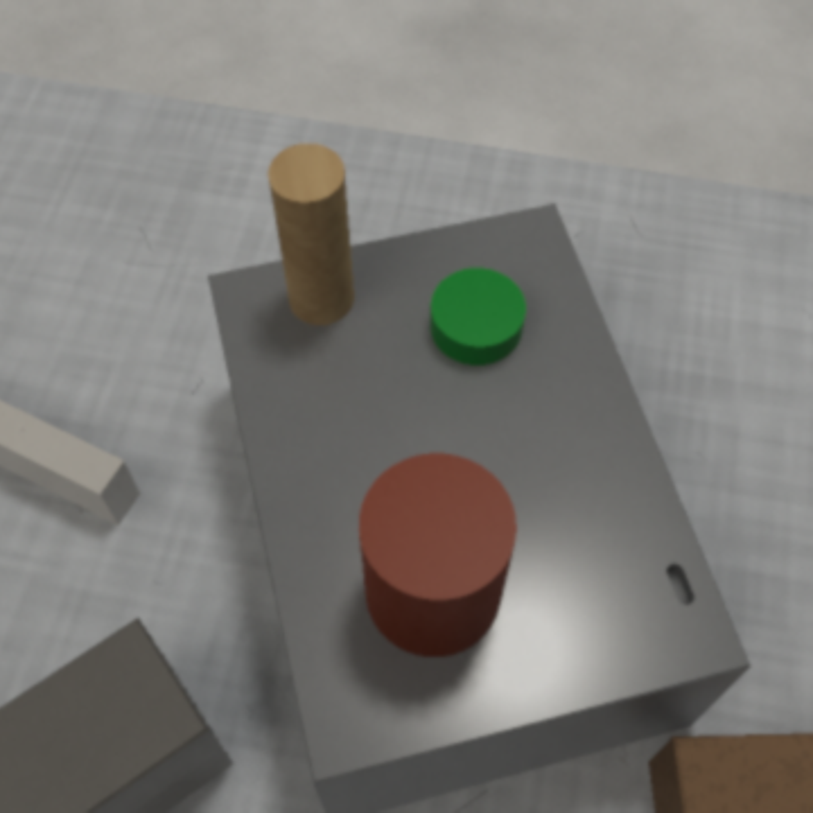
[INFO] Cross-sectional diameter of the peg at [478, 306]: 24 millimetres
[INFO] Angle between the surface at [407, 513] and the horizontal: 0°
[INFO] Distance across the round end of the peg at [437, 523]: 31 millimetres
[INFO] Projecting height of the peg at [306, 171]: 49 millimetres
